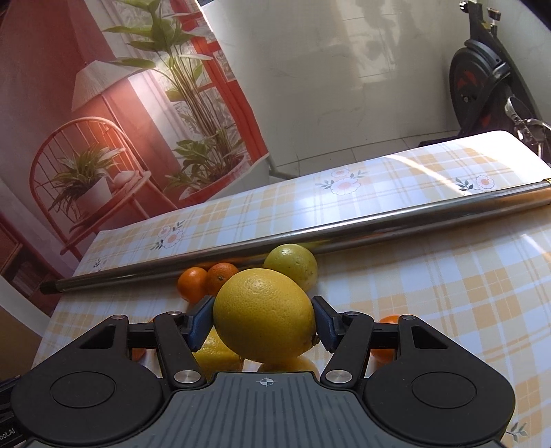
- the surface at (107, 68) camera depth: 60.4 centimetres
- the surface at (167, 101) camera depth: 79.3 centimetres
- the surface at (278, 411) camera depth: 4.7 centimetres
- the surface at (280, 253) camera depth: 21.9 centimetres
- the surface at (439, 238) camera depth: 20.7 centimetres
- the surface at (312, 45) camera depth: 91.5 centimetres
